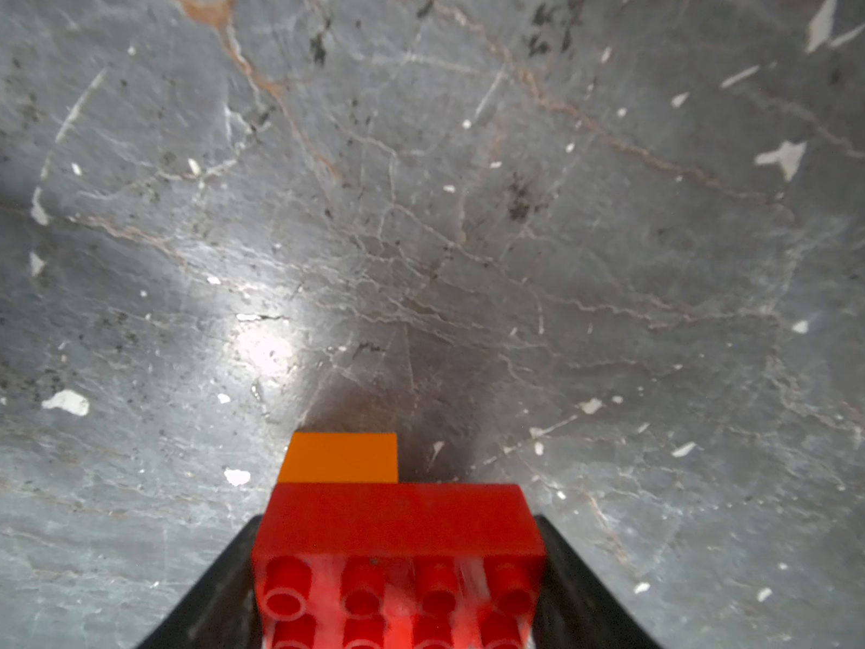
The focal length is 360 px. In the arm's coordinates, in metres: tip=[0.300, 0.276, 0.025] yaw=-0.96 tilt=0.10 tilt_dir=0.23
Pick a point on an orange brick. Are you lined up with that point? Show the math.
Orange brick: pixel (340, 457)
Spot straight below the gripper: (405, 533)
Offset right in the picture: about -0.018 m
Offset up in the picture: about 0.013 m
Picture right, in the arm's axes = (cos(yaw), sin(yaw)) = (cos(-0.96), sin(-0.96)) = (0.574, -0.819)
Picture up, in the arm's axes = (-sin(yaw), cos(yaw)) = (0.819, 0.574)
Move = offset right * picture right + offset up * picture up = -0.018 * (0.574, -0.819) + 0.013 * (0.819, 0.574) = (0.000, 0.022) m
Goal = tip + move = (0.300, 0.276) + (0.000, 0.022) = (0.300, 0.298) m
Length of the move = sqrt(0.000^2 + 0.022^2) = 0.022 m
Lined up (within 0.02 m)? 0.022 >= 0.02, so no
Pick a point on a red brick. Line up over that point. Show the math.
Red brick: pixel (395, 522)
Spot straight below the gripper: (405, 533)
Offset right in the picture: about -0.002 m
Offset up in the picture: about 0.013 m
Picture right, in the arm's axes = (cos(yaw), sin(yaw)) = (cos(-0.96), sin(-0.96)) = (0.574, -0.819)
Picture up, in the arm's axes = (-sin(yaw), cos(yaw)) = (0.819, 0.574)
Move = offset right * picture right + offset up * picture up = -0.002 * (0.574, -0.819) + 0.013 * (0.819, 0.574) = (0.009, 0.009) m
Goal = tip + move = (0.300, 0.276) + (0.009, 0.009) = (0.309, 0.285) m
Length of the move = sqrt(0.009^2 + 0.009^2) = 0.013 m
Lined up to begin with (within 0.02 m)? 0.013 < 0.02, so yes
